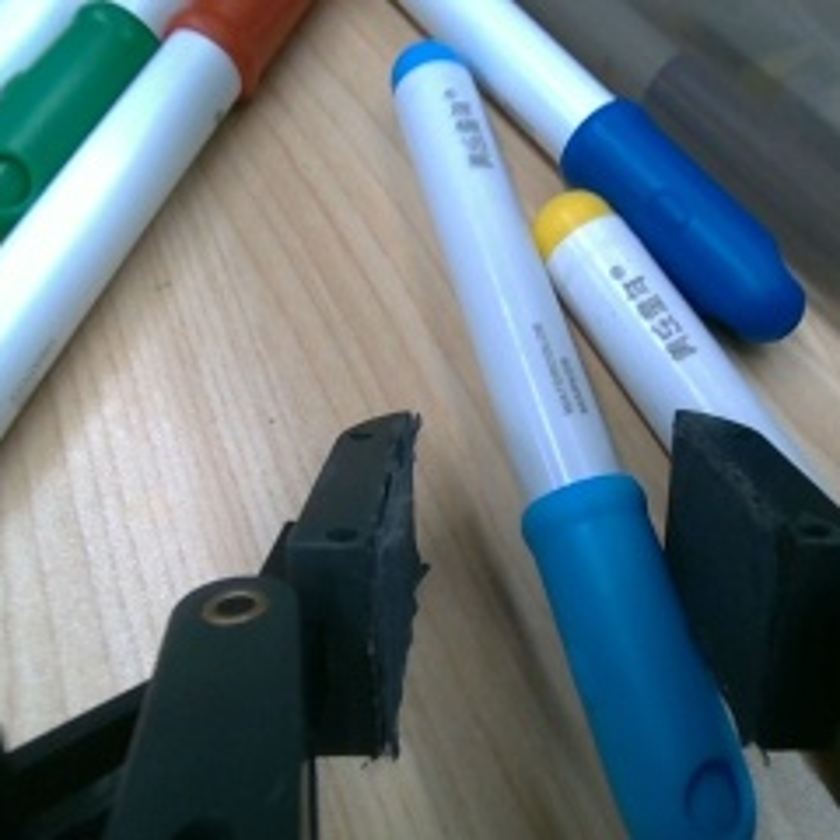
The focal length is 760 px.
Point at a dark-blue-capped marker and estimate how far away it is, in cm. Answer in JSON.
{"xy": [712, 250], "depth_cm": 11.7}
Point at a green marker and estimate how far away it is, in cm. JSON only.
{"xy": [1, 166], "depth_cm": 12.1}
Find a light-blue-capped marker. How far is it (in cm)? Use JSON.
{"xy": [652, 701], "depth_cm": 7.5}
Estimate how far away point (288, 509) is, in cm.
11.3
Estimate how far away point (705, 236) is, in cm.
11.7
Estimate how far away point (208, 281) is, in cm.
12.9
